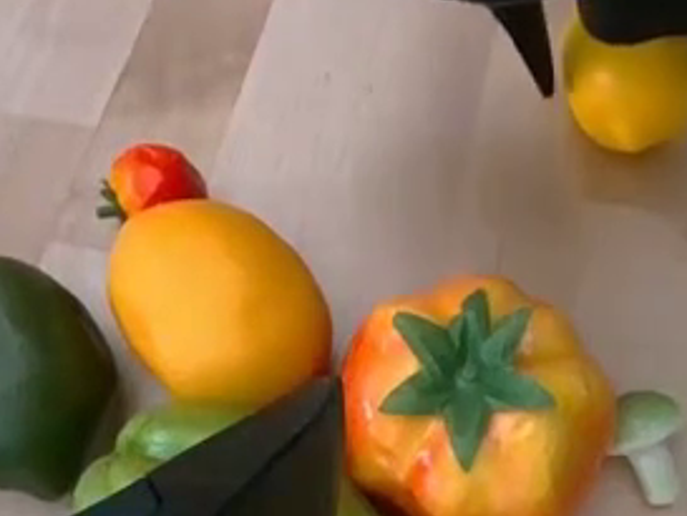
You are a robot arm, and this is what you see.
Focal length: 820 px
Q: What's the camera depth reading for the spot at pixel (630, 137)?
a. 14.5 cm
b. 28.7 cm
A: b
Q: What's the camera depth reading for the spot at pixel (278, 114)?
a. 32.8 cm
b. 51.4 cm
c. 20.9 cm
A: a
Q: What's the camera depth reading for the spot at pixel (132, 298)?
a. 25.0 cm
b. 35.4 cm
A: a
